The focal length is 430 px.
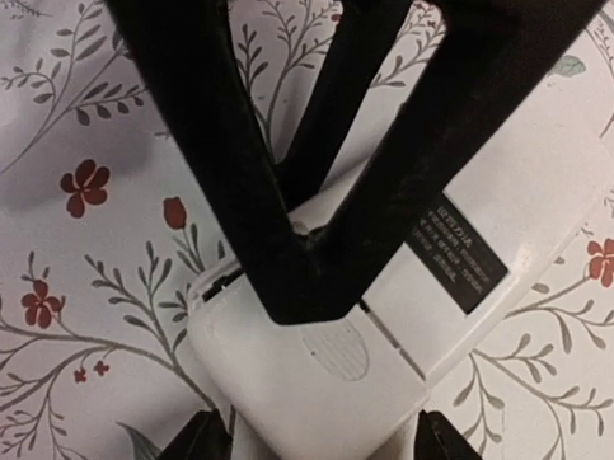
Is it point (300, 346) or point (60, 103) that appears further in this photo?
point (60, 103)

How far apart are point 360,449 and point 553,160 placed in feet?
0.31

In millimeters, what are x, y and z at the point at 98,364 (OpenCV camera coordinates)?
(-54, 35, 101)

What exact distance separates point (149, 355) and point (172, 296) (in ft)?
0.05

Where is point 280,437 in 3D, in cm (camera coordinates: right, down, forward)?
(-0.6, 4.5, 8.6)

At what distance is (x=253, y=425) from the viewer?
3.49 inches

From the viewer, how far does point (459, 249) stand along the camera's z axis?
10.0 cm

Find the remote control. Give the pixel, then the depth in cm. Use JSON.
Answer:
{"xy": [512, 206], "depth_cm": 10.5}

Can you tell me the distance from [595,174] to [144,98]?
0.467ft

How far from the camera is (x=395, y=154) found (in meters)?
0.06

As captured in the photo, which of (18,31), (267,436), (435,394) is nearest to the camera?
(267,436)

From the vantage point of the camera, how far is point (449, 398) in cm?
10.7

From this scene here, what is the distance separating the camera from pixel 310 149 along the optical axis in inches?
4.31

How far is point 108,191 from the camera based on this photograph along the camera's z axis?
0.376ft

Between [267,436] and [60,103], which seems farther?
[60,103]

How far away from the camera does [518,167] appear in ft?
0.36

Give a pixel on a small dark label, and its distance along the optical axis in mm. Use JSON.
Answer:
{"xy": [463, 250], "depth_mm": 100}

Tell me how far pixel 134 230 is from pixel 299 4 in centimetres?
9.7

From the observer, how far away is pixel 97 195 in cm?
11.4
